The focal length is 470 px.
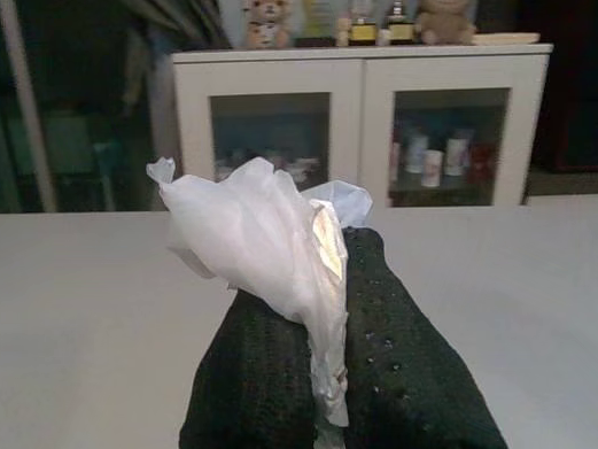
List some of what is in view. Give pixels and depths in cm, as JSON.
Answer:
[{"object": "white tissue wad", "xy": [269, 246], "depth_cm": 6.9}]

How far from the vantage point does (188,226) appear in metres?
0.071

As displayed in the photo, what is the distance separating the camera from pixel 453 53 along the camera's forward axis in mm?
879

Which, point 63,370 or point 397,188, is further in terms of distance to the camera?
point 397,188

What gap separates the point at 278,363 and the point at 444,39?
1.187 m

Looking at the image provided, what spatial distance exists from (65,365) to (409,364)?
0.320m

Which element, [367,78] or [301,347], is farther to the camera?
[367,78]

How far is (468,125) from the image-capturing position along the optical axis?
3.196 ft

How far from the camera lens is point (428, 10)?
109.6 cm

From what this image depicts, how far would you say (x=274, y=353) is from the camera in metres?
0.064

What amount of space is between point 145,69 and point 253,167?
3.951 feet

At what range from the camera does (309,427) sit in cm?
6.0

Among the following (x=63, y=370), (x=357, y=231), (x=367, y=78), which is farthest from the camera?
(x=367, y=78)

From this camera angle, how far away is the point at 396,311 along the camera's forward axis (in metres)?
0.067

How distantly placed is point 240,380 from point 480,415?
0.100 ft

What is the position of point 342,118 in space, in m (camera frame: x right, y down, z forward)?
(0.084, -0.204, 0.903)

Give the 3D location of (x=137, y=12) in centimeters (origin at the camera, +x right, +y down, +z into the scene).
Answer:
(-37.2, -48.9, 104.6)

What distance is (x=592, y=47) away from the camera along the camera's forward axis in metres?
0.913
